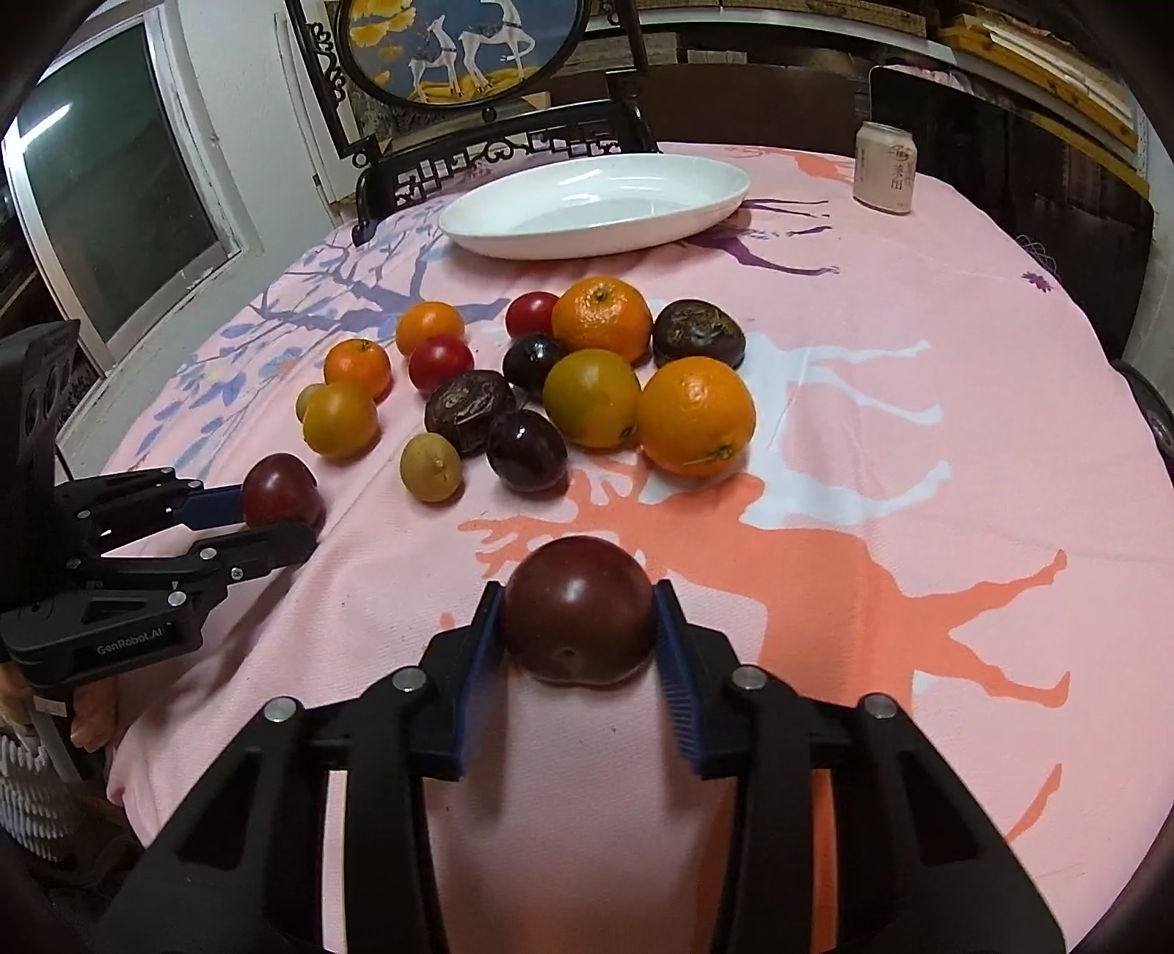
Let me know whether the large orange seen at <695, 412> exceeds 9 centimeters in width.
Nope
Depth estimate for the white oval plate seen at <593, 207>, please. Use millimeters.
Roughly 350 millimeters
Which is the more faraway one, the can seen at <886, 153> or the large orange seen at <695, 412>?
The can
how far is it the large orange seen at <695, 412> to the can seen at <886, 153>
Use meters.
Roughly 0.396 meters
